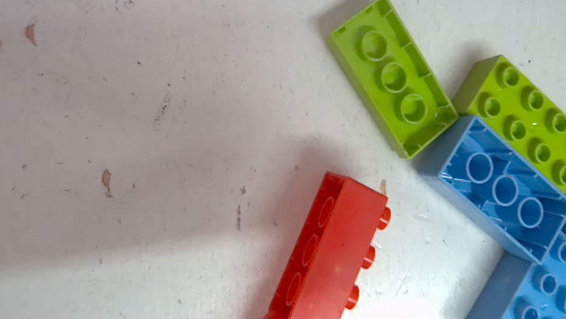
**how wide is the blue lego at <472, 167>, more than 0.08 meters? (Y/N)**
N

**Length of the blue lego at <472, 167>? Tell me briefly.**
Roughly 0.069 meters at its longest.

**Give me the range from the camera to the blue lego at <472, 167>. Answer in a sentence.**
Its depth is about 0.184 meters.

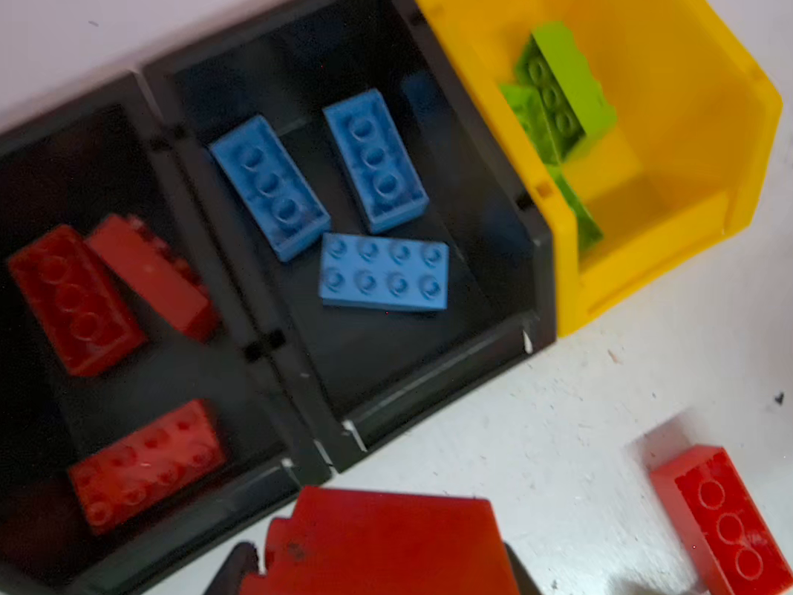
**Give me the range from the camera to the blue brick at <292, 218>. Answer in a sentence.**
Its depth is about 0.258 meters.

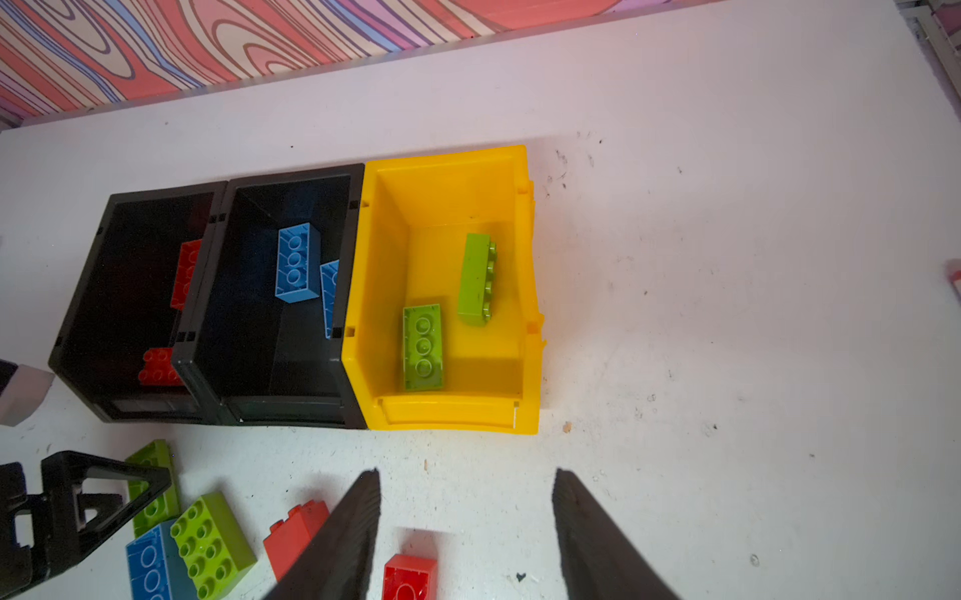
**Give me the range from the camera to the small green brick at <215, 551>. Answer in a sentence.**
Its depth is about 0.246 meters.

